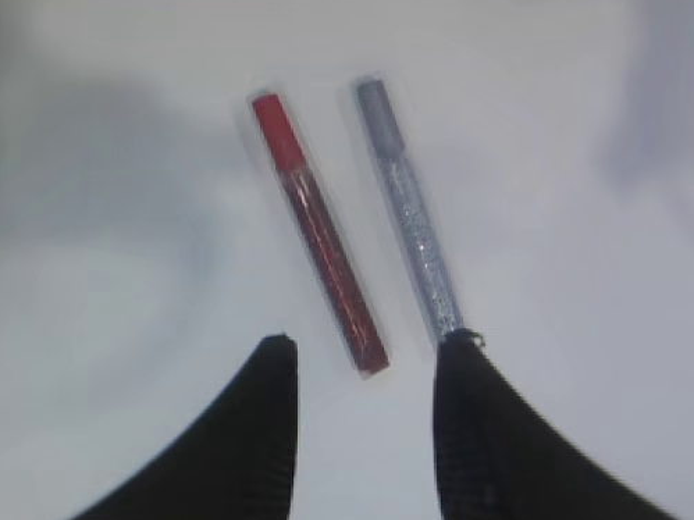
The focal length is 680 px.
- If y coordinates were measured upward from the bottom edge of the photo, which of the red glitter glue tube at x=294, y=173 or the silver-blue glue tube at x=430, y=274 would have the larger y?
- The red glitter glue tube.
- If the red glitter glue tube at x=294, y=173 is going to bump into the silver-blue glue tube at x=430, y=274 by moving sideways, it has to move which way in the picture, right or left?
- Right.
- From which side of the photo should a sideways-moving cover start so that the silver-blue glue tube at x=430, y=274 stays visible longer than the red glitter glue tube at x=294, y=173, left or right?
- Left.
